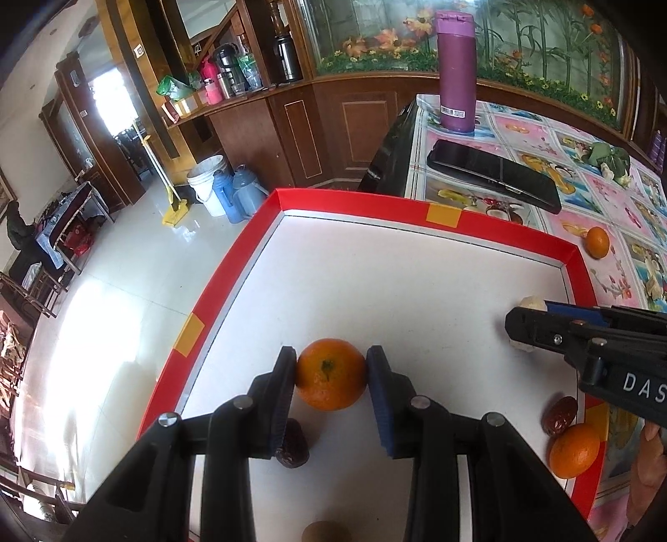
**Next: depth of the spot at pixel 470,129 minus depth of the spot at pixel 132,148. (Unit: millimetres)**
-2069

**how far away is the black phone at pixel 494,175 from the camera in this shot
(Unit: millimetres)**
221

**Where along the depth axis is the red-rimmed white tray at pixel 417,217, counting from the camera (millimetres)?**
178

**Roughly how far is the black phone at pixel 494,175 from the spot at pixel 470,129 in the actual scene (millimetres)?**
175

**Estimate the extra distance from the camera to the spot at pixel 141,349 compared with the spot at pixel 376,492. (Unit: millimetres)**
1065

